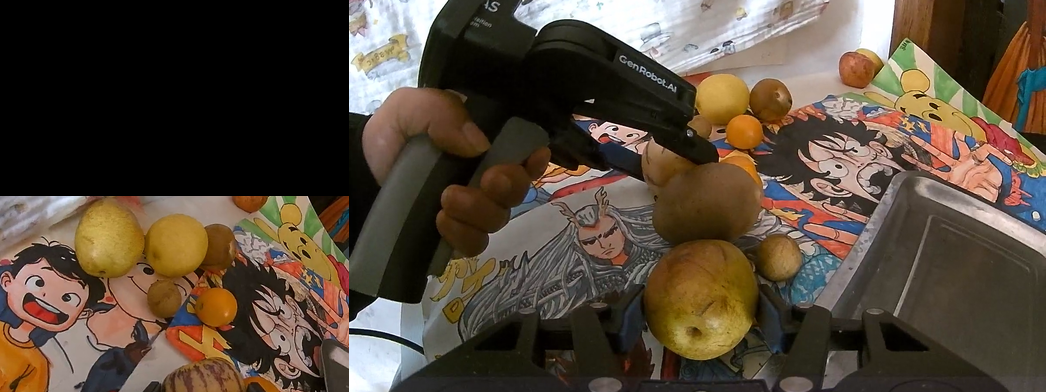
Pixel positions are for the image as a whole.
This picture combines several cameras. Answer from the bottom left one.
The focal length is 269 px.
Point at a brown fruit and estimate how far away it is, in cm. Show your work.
Location: (219, 245)
Opposite edges: (216, 271), (222, 224)
Span in the image = sqrt((222 - 216)^2 + (271 - 224)^2) = 47 px
True span: about 4.9 cm
Distance = focal length * true span / span in the image = 269 * 4.9 / 47 = 28.0 cm
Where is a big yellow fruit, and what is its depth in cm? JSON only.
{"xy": [110, 238], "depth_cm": 17.3}
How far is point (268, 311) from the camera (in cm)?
29.7
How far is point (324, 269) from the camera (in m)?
0.487
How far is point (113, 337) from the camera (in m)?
0.178
